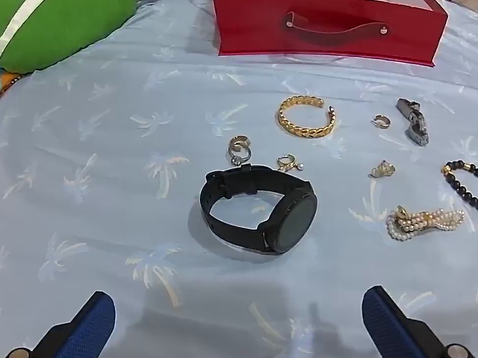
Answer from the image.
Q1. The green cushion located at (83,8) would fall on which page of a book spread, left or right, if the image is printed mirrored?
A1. right

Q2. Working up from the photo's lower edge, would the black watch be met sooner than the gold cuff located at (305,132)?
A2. yes

